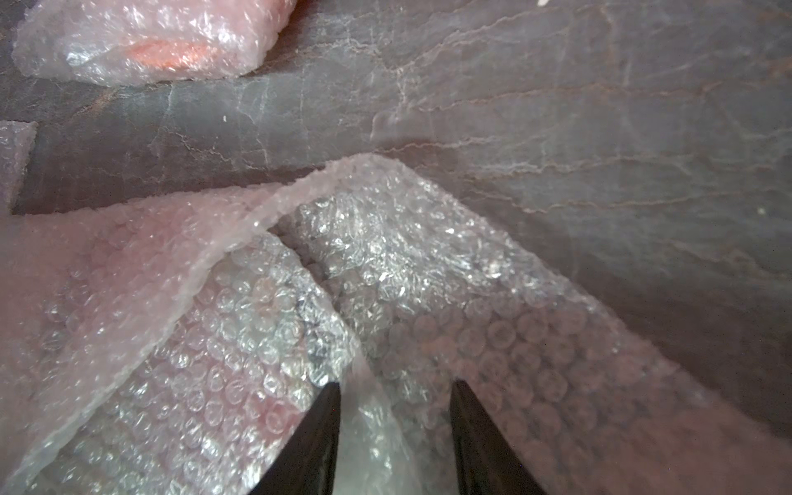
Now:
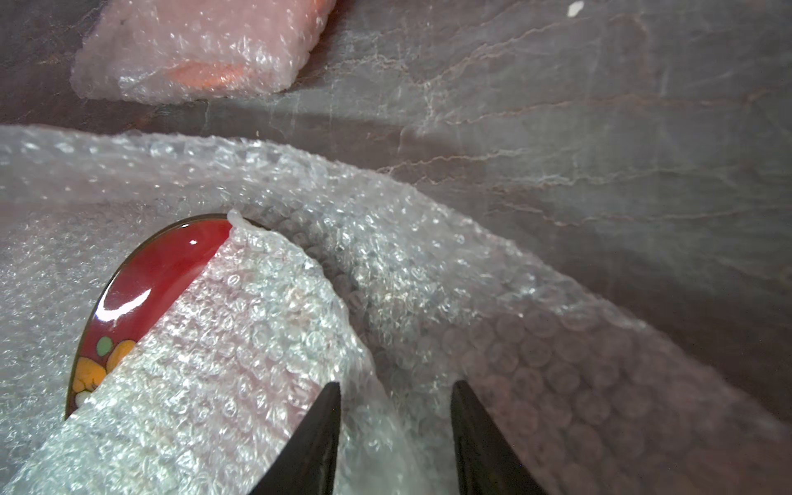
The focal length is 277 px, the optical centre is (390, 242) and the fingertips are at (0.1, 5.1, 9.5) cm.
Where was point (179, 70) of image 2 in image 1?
[137, 48]
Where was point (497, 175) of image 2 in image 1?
[468, 163]
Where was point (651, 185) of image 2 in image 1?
[614, 172]
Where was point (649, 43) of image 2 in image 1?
[614, 34]
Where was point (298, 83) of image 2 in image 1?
[267, 66]
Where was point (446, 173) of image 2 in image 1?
[418, 160]
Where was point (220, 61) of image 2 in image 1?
[180, 38]
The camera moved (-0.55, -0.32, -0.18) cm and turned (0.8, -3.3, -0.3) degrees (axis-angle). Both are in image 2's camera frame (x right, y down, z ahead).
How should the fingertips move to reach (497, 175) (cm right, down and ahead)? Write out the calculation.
Match in image 1: (468, 163)
Lens distortion: small, but non-square pixels can throw off triangulation
Depth: about 12.0 cm
Right of the camera: about 4.6 cm
Down from the camera: about -2.7 cm
Offset = (right, down, depth) - fingertips = (4.6, -2.7, 12.0) - (0.1, 5.1, 9.5) = (4.5, -7.8, 2.5) cm
Between the fingers? no
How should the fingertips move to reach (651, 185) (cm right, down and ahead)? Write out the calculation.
Match in image 1: (614, 172)
Lens distortion: small, but non-square pixels can throw off triangulation
Depth: about 10.3 cm
Right of the camera = (x - centre x) * depth / focal length = (651 - 390) * 10.3 / 277 = 9.7 cm
Down from the camera = (y - centre y) * depth / focal length = (185 - 242) * 10.3 / 277 = -2.1 cm
Offset = (right, down, depth) - fingertips = (9.7, -2.1, 10.3) - (0.1, 5.1, 9.5) = (9.6, -7.2, 0.8) cm
Between the fingers? no
